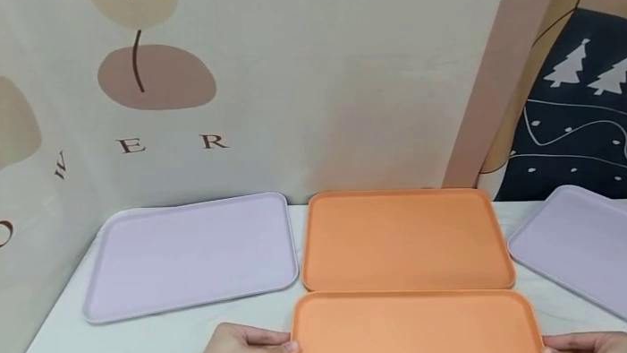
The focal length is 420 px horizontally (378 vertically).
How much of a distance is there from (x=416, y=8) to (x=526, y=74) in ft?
0.613

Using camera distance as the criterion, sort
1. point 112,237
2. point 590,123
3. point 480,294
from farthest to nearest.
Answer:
1. point 112,237
2. point 590,123
3. point 480,294

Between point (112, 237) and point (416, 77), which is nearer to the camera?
point (416, 77)

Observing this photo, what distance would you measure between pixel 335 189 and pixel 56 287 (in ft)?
1.454

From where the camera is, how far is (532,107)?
23.74 inches

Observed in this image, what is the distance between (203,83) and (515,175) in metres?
0.508

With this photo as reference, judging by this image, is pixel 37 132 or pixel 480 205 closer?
pixel 37 132

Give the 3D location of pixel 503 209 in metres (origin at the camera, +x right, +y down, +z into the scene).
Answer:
(0.309, 0.059, 0.663)

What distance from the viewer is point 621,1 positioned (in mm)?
476

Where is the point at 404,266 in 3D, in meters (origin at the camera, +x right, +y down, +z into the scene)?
(0.133, 0.146, 0.600)

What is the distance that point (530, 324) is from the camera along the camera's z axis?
48.6 centimetres

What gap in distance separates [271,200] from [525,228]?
1.365 feet

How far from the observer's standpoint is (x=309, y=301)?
0.542 m

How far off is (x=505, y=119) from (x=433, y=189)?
0.602 ft

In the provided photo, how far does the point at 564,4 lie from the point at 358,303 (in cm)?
47.5

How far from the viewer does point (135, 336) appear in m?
0.564

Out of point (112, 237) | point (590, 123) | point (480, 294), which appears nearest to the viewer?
point (480, 294)

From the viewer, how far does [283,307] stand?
1.883 ft

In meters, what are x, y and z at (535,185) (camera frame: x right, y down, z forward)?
(0.371, 0.016, 0.678)

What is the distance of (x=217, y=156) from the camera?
0.683 m

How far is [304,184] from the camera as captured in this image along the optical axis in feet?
2.377

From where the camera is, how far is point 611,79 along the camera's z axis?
1.799 feet
